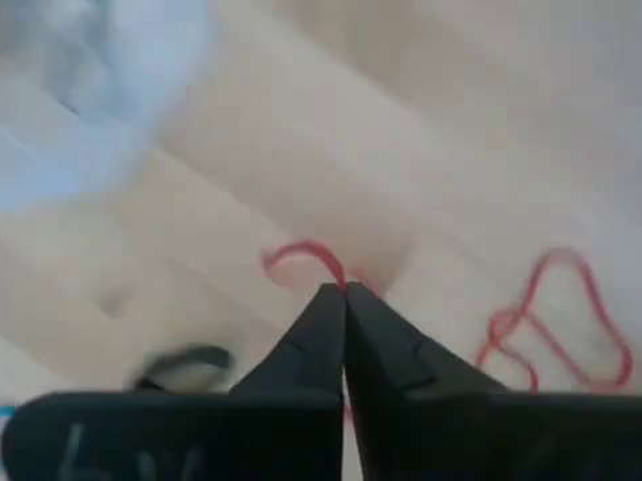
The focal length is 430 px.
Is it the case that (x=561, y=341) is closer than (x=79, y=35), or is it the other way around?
(x=79, y=35)

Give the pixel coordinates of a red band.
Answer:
(327, 257)

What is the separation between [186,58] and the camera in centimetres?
23.1

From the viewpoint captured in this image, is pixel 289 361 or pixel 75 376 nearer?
pixel 289 361

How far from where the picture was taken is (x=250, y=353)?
24.0cm

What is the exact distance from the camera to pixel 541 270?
24.5 cm

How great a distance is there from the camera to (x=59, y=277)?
234 millimetres

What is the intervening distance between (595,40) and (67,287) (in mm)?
319

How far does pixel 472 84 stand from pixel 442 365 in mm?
209

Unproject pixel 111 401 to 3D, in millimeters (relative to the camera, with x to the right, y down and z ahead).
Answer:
(-17, 13, 34)

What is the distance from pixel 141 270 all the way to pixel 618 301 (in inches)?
10.36

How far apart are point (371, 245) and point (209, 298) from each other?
0.09 metres

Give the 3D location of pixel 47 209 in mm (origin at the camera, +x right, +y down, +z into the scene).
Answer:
(-153, -18, 232)

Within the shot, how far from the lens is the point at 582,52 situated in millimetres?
241

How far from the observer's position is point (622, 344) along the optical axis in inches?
9.78

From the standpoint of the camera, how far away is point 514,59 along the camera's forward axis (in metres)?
0.24

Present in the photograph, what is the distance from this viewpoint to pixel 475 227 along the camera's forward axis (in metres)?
0.24
